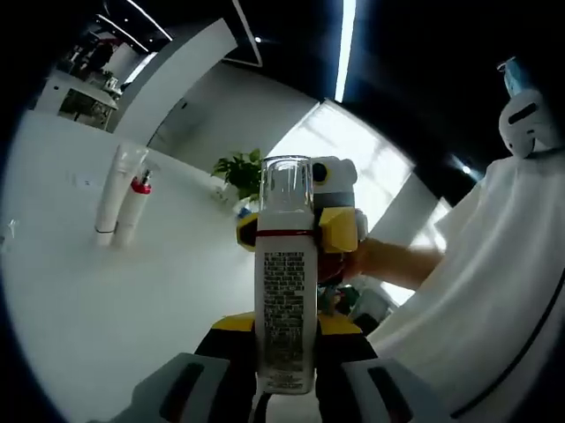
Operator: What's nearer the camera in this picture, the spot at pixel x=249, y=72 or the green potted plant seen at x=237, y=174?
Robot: The green potted plant seen at x=237, y=174 sits closer.
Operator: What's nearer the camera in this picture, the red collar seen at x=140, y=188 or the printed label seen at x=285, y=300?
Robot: The printed label sits closer.
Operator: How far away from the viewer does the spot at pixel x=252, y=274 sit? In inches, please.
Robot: Close to 22.7 inches.
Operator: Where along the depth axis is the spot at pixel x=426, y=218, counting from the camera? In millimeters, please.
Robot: It's roughly 2367 millimeters from the lens.
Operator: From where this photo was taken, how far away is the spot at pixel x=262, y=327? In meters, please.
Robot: 0.081 meters.
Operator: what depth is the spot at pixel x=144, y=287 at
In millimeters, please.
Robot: Roughly 233 millimeters.
